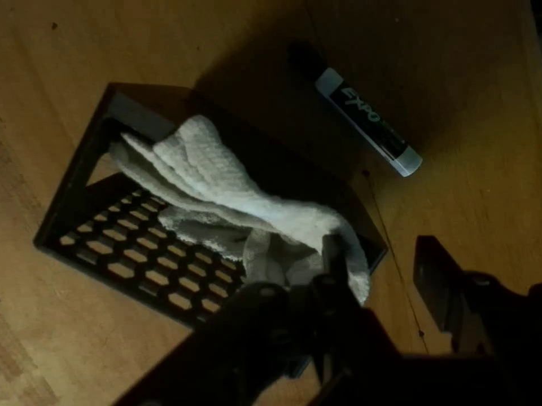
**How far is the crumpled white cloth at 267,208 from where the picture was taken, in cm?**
16.7 cm.

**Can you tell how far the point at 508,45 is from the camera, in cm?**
27.6 cm.

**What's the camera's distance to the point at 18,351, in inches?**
14.1 in.

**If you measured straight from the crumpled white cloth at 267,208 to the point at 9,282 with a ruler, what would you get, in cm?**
27.4 cm.

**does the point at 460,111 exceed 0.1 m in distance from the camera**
Yes.

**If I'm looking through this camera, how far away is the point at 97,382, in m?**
0.363 m.

